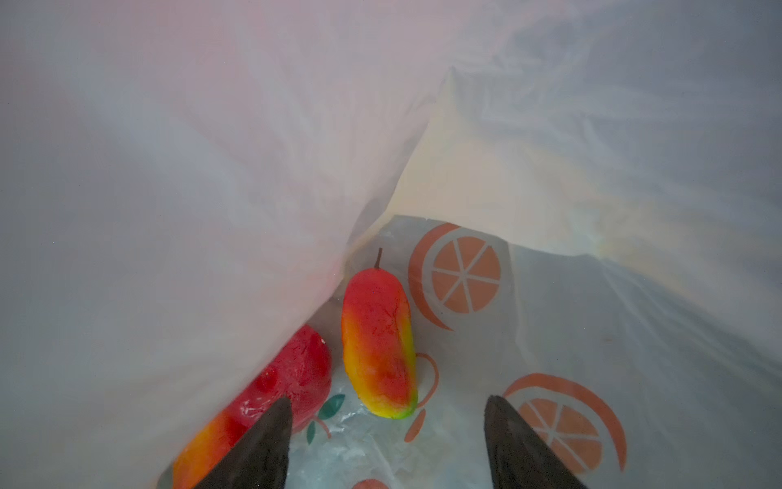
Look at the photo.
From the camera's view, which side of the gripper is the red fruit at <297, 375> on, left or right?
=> Left
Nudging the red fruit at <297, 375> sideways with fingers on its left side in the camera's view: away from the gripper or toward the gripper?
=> Toward the gripper
